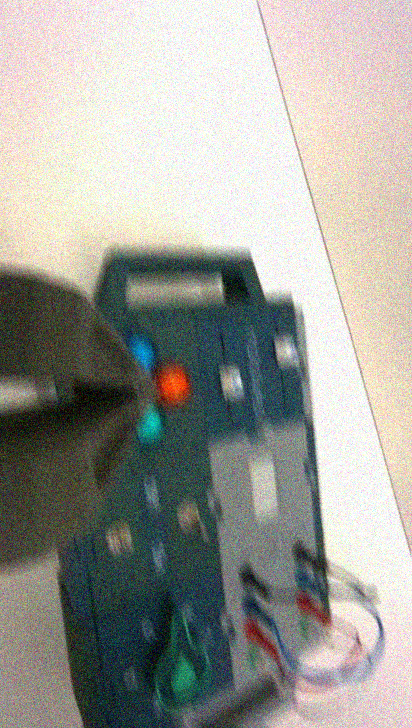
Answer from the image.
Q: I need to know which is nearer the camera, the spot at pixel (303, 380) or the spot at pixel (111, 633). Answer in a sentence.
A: The spot at pixel (111, 633) is closer to the camera.
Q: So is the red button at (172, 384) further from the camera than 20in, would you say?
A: no
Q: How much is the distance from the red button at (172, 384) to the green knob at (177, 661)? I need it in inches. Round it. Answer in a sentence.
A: It's about 7in.
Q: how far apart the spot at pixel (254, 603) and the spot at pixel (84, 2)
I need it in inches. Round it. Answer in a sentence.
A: The distance is about 21in.
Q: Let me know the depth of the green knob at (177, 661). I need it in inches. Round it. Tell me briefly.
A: Depth: 11in.
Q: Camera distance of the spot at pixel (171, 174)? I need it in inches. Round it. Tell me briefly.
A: Somewhere near 15in.
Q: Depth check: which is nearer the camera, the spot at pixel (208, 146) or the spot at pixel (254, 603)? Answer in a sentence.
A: It's the spot at pixel (254, 603).
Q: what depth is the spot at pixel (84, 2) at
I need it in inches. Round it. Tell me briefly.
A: Maybe 14in.
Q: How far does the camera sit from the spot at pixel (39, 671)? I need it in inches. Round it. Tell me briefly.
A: About 13in from the camera.
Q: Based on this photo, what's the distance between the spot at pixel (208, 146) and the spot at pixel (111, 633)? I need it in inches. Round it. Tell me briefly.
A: Close to 17in.
